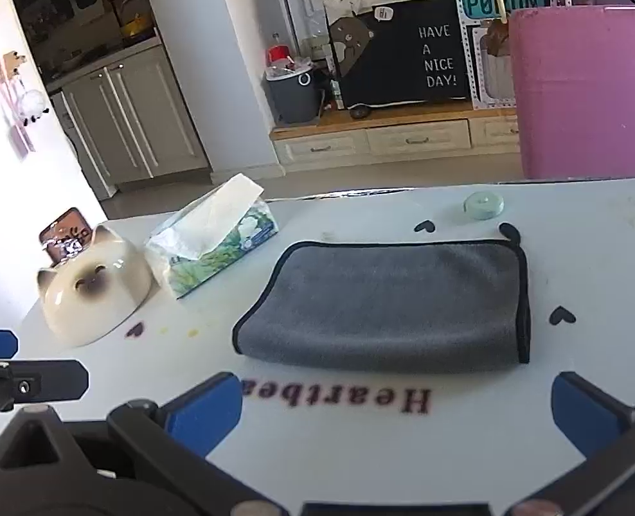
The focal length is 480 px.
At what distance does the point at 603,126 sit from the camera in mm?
1558

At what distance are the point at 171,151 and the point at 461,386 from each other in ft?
8.56

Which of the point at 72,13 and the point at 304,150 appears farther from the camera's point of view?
the point at 72,13

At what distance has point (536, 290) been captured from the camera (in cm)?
46.4

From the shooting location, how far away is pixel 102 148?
2.84 meters

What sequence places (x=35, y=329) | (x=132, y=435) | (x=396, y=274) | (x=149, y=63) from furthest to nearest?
1. (x=149, y=63)
2. (x=35, y=329)
3. (x=396, y=274)
4. (x=132, y=435)

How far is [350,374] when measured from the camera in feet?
1.51

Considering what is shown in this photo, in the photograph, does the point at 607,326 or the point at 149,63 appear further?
the point at 149,63

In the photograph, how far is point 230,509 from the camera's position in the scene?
60mm

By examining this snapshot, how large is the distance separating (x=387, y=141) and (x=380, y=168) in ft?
0.44

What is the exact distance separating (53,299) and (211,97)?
1.98m

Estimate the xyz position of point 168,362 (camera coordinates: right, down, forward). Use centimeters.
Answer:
(-18.4, 12.4, 55.2)

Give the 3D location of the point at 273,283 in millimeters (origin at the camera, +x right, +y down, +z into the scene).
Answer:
(-53, 30, 573)

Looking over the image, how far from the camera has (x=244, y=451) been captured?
0.42 m

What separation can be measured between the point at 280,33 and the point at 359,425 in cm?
242.6

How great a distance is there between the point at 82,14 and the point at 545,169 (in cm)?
307.7

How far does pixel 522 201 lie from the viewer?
0.59 meters

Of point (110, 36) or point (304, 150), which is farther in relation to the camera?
point (110, 36)

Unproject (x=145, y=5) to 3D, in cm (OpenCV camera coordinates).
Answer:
(-98.0, -133.4, 220.8)

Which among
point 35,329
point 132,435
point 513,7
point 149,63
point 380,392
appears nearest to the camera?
point 132,435

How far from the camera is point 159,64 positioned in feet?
7.64

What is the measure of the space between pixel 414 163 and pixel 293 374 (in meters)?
1.89

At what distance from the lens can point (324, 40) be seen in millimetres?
2405
